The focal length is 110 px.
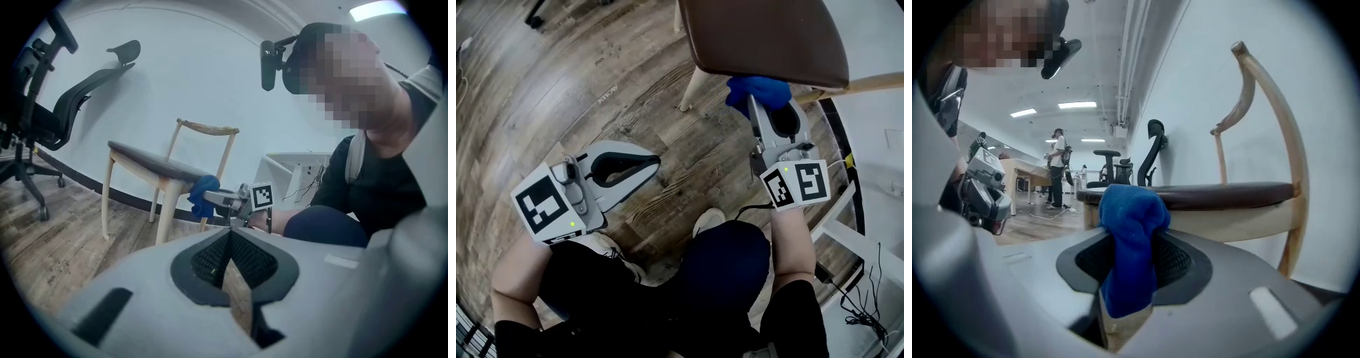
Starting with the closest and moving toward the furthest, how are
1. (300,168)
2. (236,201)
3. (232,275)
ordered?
(236,201)
(232,275)
(300,168)

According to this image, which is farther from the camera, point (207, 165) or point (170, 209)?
point (207, 165)

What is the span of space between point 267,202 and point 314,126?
191.5 centimetres

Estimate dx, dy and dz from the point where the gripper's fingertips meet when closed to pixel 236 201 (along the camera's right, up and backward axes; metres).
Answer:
(0.020, -0.007, -0.159)

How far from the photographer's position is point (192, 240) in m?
0.079

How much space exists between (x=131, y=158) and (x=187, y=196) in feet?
1.916

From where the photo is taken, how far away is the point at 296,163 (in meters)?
0.720

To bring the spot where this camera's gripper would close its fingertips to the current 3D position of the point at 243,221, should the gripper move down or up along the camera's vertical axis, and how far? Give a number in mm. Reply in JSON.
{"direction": "down", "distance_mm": 67}

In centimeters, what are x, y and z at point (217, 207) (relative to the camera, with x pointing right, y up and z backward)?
(-2.5, -8.4, -29.0)

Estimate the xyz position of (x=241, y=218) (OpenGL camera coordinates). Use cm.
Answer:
(4.2, -11.3, -27.4)

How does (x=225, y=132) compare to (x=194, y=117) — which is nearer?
(x=225, y=132)

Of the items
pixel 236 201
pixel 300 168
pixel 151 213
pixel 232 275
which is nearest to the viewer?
pixel 236 201

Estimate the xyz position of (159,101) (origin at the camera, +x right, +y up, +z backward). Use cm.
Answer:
(-48.7, 55.4, -59.2)

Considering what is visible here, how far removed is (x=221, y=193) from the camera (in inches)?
10.89

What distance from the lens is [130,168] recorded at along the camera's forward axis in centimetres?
22.7

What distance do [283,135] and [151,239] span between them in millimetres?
1438

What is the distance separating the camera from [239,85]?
2.598 ft

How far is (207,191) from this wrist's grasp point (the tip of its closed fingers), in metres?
0.171

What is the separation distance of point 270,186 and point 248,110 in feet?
2.871

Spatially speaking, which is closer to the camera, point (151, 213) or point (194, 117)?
point (151, 213)

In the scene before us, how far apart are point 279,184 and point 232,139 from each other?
0.870 m

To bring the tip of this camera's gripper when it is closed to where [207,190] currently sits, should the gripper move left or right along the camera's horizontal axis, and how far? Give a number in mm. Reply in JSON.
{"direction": "left", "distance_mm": 57}

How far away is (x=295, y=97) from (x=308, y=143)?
0.669 metres

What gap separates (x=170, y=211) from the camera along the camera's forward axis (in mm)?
204

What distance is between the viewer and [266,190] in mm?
261

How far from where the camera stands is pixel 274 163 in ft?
3.432

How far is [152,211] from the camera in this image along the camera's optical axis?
0.571m
